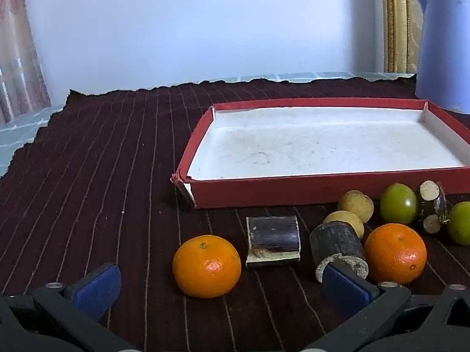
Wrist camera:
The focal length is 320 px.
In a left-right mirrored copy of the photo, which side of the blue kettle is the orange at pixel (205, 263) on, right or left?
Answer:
Right.
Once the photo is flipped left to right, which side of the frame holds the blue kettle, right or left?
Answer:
Left.
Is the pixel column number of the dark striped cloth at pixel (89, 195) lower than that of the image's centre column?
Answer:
Yes.
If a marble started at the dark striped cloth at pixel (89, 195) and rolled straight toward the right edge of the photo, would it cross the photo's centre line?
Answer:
Yes.
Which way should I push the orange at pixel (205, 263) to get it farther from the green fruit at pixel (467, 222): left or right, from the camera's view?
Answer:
Left.
